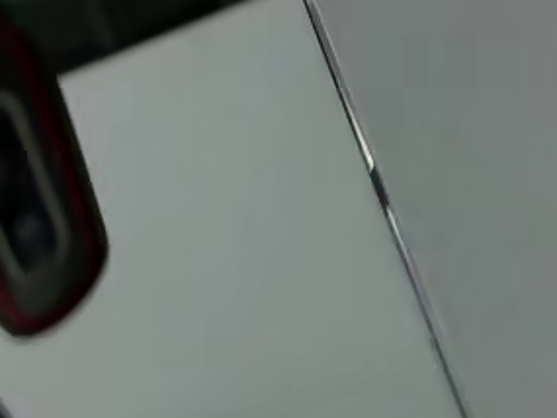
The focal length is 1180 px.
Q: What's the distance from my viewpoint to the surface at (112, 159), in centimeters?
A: approx. 102.5 centimeters
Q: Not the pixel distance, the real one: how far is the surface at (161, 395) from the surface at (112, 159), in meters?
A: approx. 0.222 meters
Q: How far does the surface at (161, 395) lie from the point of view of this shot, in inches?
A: approx. 36.2 inches
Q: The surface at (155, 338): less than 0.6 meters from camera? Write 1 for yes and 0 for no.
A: 0
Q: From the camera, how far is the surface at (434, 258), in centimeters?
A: approx. 96.2 centimeters
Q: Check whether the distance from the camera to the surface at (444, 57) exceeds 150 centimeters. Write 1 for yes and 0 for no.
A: 0
